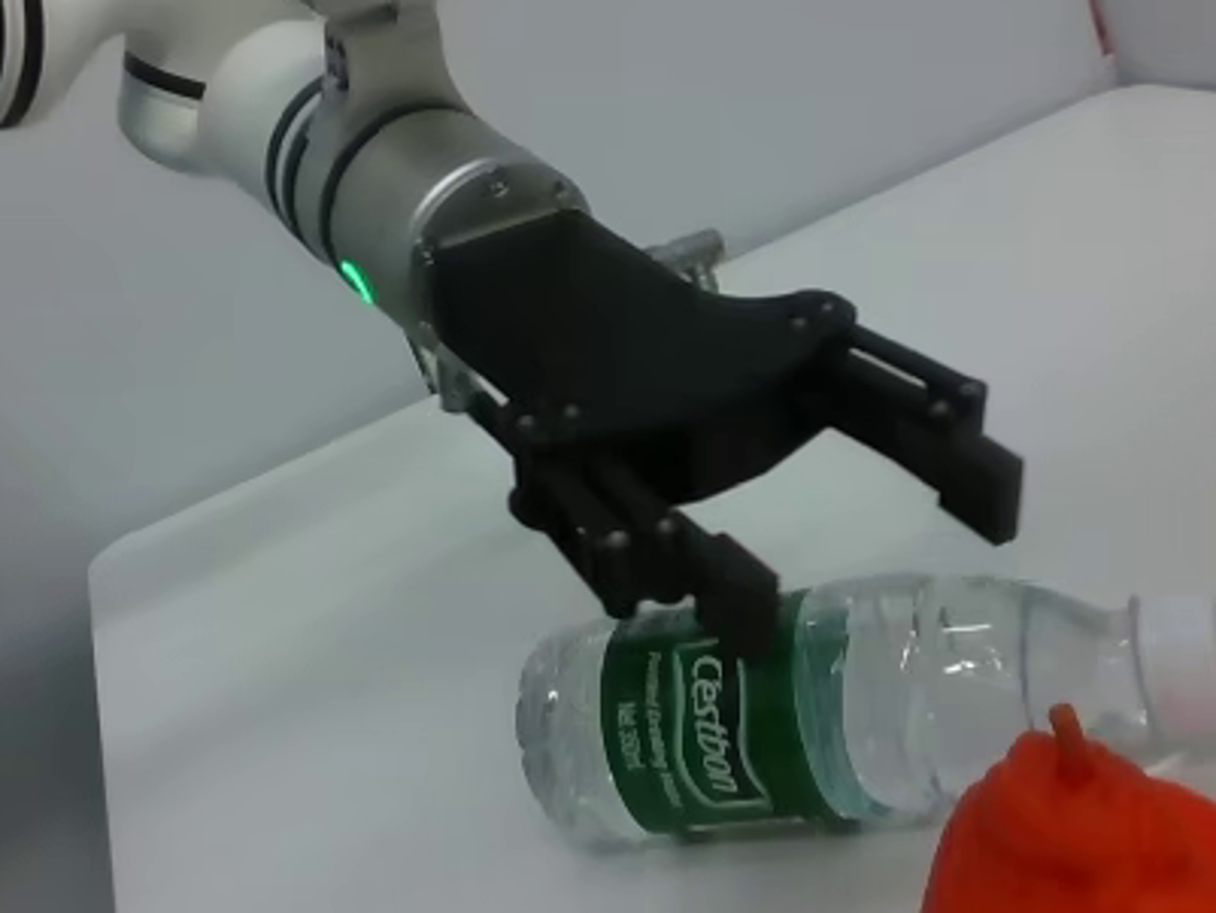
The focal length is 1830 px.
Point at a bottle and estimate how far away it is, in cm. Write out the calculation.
Location: (899, 680)
Opposite edges: (863, 581), (890, 819)
Apparent size = √((890 - 863)² + (819 - 581)²) = 240 px
True size ≈ 5.8 cm
Distance from the camera = focal length · true size / apparent size = 1830 · 5.8 / 240 = 44.2 cm
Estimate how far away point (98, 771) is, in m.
0.923
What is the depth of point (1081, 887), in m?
0.339
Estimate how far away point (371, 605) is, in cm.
70.9
